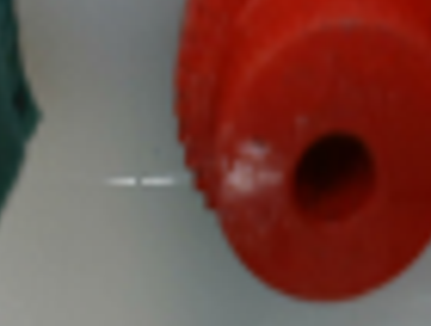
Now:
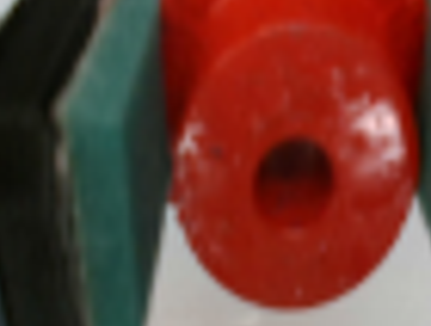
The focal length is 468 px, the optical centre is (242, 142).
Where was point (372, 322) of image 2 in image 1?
out of view
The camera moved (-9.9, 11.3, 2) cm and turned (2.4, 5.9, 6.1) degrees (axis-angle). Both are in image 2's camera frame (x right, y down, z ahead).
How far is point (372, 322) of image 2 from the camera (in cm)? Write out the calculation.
In image 1: out of view, so can't triangulate
Depth ~ 32.1 cm
